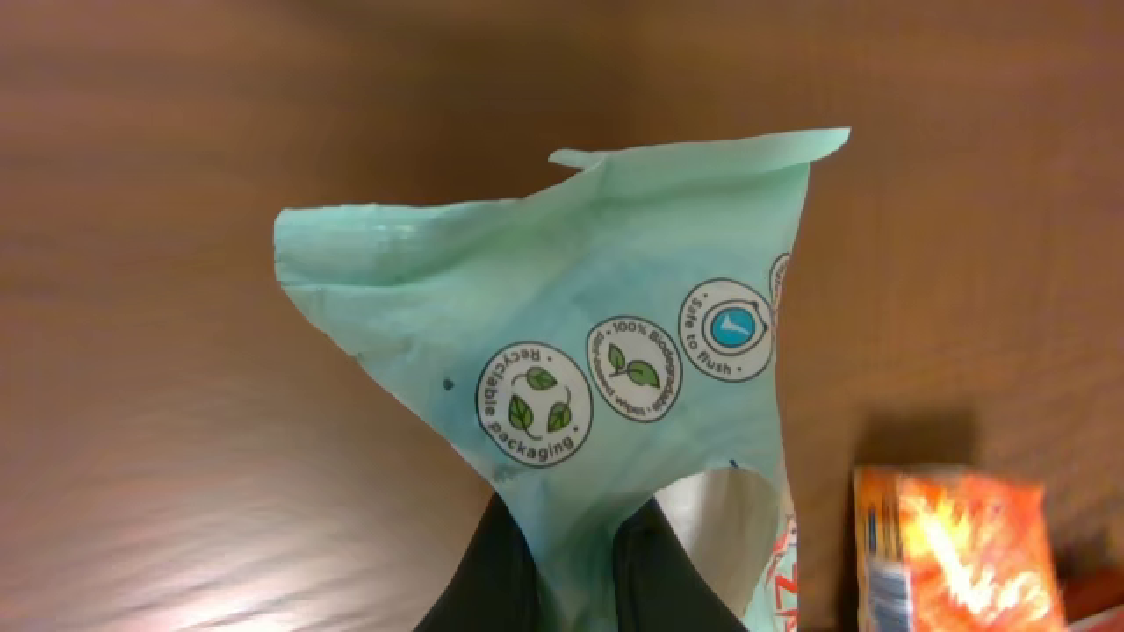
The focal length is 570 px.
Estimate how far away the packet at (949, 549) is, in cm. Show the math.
Physical span: about 6.3 cm
Endpoints: (857, 549), (1049, 549)
Apparent span = 1049 - 857 = 192 px
Distance from the camera = focal length * physical span / apparent span = 570 * 6.3 / 192 = 18.7 cm
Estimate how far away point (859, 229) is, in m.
0.199
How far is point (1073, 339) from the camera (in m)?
0.231
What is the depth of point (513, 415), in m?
0.075
